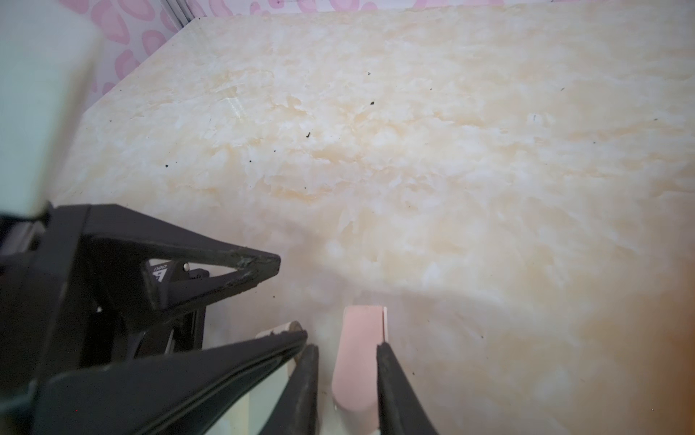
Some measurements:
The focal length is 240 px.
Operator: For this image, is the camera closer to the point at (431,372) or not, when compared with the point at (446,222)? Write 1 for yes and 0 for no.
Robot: 1
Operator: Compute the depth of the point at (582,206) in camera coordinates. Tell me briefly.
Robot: Roughly 17.9 cm from the viewpoint.
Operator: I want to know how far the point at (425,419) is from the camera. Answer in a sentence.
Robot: I'd estimate 6.1 cm.
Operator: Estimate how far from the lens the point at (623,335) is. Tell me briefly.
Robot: Somewhere near 13.9 cm.
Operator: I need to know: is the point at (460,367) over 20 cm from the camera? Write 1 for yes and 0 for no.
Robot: 0
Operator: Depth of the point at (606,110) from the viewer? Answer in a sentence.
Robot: It's roughly 21.7 cm from the lens.
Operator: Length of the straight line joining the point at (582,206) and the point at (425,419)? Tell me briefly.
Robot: ~20.2 cm
